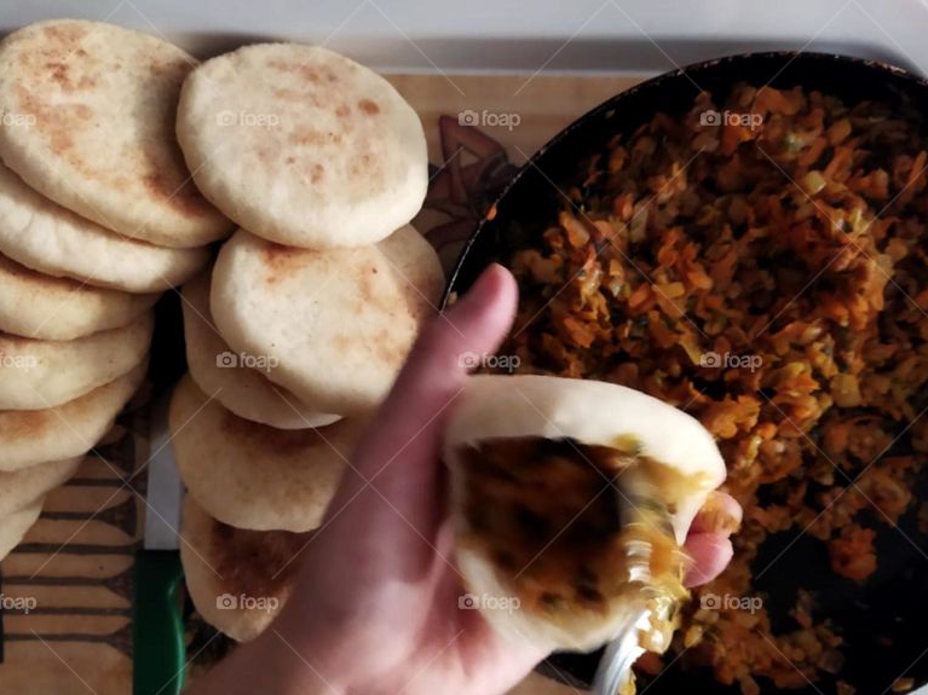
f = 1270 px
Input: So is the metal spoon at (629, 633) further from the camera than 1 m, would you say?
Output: No
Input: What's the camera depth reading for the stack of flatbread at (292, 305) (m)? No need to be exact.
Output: Depth: 0.49 m.
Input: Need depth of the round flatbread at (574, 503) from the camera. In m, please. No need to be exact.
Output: Estimated at 0.40 m.
